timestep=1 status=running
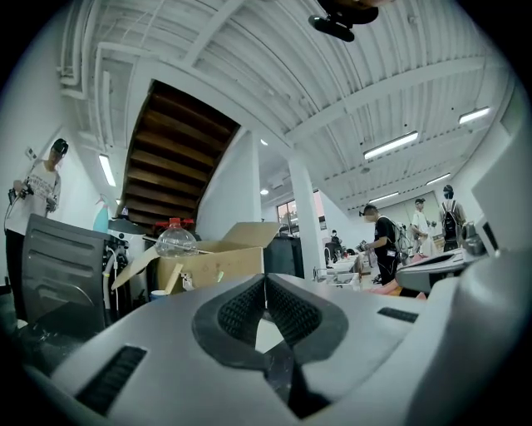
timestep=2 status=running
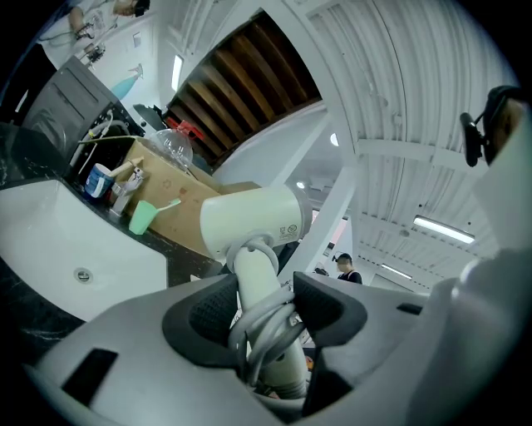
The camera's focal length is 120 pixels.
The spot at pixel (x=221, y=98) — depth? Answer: ~1.31 metres
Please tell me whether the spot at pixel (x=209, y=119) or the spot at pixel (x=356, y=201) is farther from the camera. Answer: The spot at pixel (x=356, y=201)
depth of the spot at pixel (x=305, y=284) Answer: ~0.09 metres
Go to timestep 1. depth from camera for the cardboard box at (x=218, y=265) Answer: ~0.55 metres
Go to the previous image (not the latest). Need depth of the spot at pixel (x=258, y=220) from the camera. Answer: ~1.16 metres
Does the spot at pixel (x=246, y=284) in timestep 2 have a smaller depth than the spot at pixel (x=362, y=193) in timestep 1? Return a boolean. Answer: True
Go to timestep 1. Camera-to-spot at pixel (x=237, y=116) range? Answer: ~1.29 metres
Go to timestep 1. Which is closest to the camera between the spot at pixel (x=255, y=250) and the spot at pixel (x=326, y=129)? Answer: The spot at pixel (x=255, y=250)
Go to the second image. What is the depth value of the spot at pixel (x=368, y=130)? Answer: ~1.17 metres
